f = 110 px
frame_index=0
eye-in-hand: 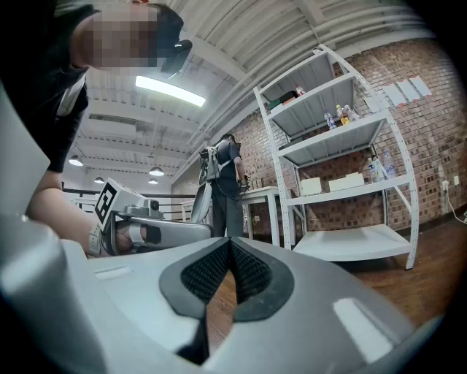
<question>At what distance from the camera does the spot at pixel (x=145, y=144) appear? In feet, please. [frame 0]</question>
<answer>About 9.8 feet from the camera.</answer>
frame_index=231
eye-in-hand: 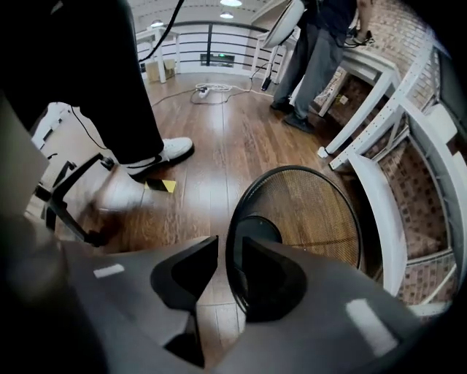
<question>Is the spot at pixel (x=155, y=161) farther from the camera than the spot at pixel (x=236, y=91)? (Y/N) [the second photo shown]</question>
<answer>N.</answer>
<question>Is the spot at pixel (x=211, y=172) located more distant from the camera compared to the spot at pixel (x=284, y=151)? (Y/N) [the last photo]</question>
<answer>N.</answer>
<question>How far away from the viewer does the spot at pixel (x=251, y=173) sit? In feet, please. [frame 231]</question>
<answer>Maybe 1.6 feet.</answer>
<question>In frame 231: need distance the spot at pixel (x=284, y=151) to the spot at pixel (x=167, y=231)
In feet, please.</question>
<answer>Around 2.3 feet.</answer>
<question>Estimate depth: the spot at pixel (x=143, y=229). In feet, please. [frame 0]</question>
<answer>Depth: 0.3 feet.</answer>
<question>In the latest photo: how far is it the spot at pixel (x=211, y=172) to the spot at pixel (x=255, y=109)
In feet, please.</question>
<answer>About 2.4 feet.</answer>
